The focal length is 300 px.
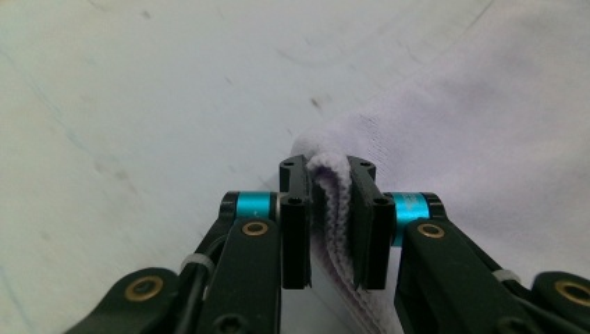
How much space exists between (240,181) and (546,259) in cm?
13.3

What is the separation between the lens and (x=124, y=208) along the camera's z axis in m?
0.146

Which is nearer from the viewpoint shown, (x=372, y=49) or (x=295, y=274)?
(x=295, y=274)

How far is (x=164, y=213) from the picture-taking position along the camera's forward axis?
0.145m

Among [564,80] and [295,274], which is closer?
[295,274]

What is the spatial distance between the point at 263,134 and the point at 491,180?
0.117 m

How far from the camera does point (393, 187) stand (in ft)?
0.464

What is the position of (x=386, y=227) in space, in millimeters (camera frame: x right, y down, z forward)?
(24, 16, 78)

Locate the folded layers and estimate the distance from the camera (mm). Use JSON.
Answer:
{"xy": [330, 202], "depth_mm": 97}

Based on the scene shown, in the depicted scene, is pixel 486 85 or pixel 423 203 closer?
pixel 423 203

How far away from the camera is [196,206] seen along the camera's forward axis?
147 millimetres

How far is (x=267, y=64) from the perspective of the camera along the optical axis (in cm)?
20.0

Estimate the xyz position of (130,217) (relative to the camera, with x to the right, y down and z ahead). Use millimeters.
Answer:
(-79, 24, 143)

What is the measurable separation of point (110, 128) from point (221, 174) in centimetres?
7.4

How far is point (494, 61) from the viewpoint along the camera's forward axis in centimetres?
19.5

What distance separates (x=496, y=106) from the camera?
0.585 ft

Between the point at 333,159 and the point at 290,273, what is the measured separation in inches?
1.59

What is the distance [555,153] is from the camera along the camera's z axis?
0.520 ft
